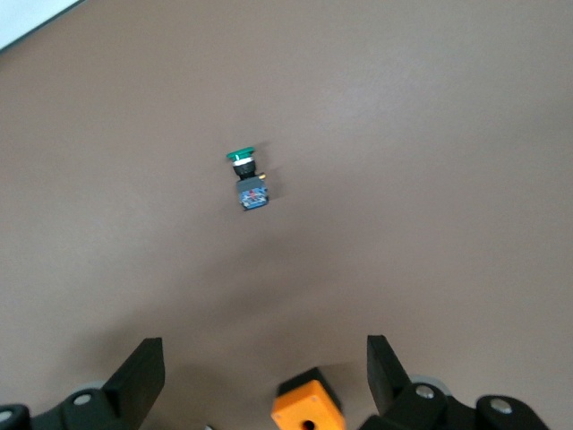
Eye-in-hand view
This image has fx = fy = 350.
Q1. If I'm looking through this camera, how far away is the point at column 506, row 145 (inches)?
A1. 17.0

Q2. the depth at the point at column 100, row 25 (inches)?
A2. 17.9

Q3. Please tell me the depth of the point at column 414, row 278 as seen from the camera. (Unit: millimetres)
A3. 479

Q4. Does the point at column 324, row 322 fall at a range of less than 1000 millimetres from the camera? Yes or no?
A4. yes

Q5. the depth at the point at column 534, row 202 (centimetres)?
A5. 44.2

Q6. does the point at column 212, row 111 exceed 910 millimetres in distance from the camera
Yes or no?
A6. no

